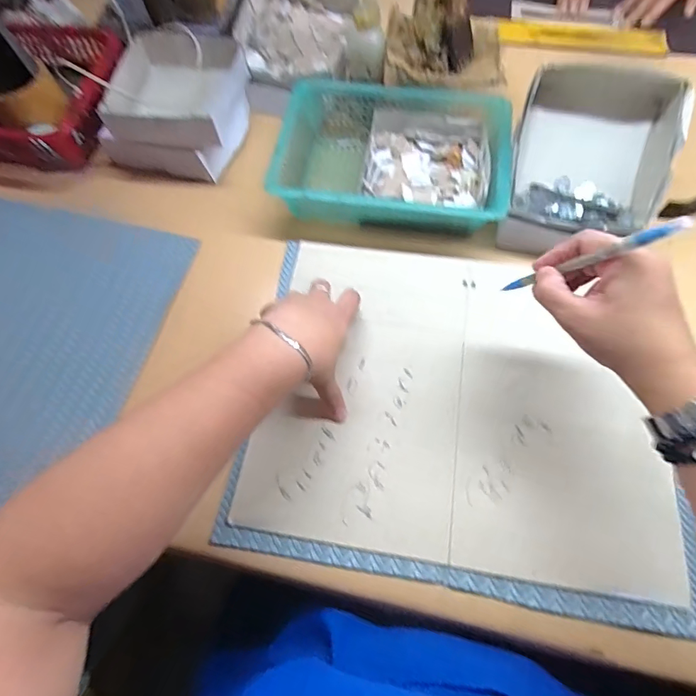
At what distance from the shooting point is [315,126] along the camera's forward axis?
0.533 meters

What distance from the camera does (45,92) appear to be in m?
0.518

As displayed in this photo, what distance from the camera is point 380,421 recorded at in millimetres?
409

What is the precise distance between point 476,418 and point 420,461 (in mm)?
65

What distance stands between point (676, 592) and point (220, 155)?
2.001ft

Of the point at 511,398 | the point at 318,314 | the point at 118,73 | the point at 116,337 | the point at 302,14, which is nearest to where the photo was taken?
the point at 318,314

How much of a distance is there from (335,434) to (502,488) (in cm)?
15.1

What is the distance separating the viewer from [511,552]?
0.361 m

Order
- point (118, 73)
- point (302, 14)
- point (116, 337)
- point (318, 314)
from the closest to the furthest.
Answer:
1. point (318, 314)
2. point (116, 337)
3. point (118, 73)
4. point (302, 14)

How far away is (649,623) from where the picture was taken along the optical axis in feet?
1.104

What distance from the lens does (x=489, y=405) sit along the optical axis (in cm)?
41.0

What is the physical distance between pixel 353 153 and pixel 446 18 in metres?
0.165

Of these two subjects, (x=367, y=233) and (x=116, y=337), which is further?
(x=367, y=233)

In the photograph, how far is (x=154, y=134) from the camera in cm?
49.5

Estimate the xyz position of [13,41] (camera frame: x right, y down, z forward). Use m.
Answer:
(-0.353, -0.323, 0.469)

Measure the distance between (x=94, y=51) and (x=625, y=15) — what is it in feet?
2.336

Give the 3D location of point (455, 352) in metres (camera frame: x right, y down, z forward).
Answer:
(0.105, 0.005, 0.435)

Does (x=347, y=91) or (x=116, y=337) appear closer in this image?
(x=116, y=337)

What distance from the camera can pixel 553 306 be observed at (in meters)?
0.317

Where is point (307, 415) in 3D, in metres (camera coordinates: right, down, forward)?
(-0.037, 0.062, 0.406)

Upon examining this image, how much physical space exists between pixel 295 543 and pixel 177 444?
165 millimetres

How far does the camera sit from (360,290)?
1.515ft

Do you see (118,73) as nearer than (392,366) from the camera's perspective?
No
